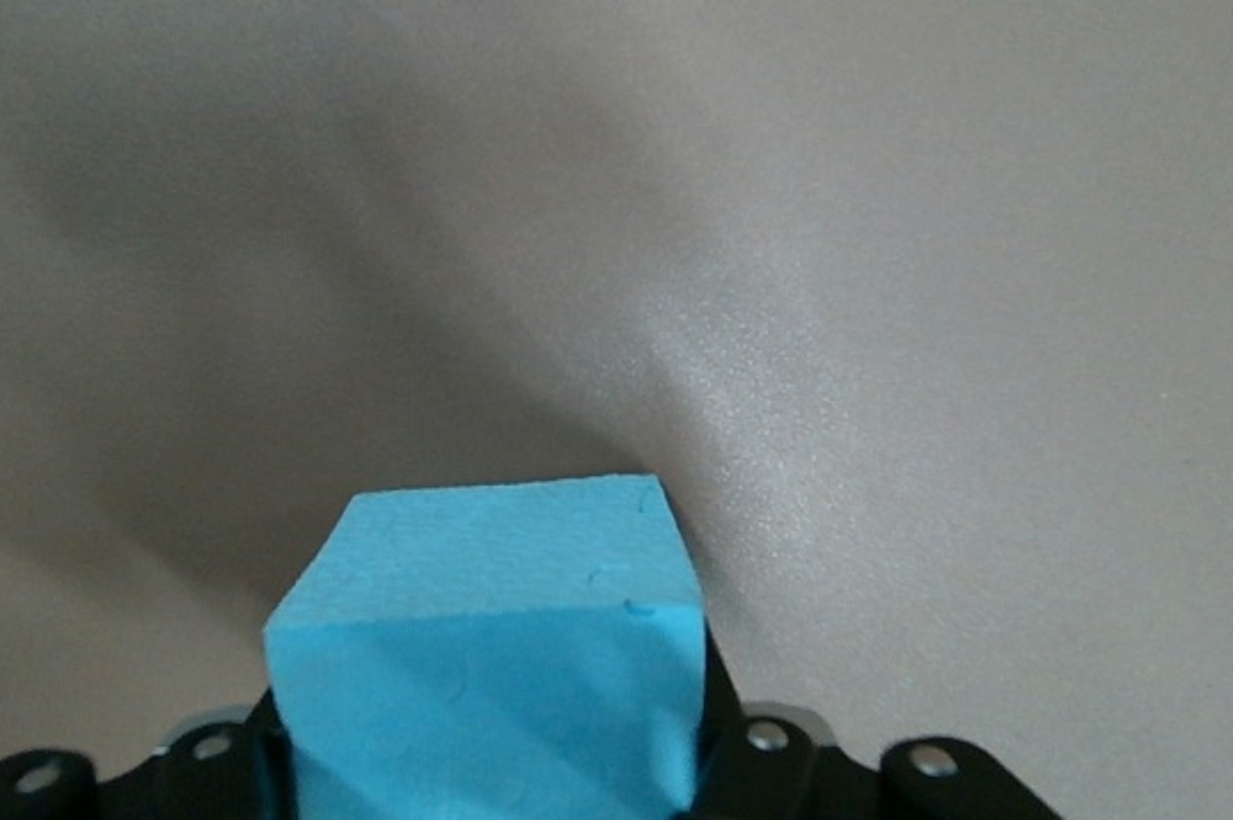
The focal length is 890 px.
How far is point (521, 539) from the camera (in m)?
0.141
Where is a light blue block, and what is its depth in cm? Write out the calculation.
Position in the image: (487, 651)
Edge pixels: (271, 673), (702, 673)
Size in pixels = 702 − 271 = 431 px
Actual size ≈ 5.6 cm
Distance = focal length × actual size / size in pixels = 890 × 5.6 / 431 = 11.6 cm
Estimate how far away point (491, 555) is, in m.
0.135
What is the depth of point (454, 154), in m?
0.164
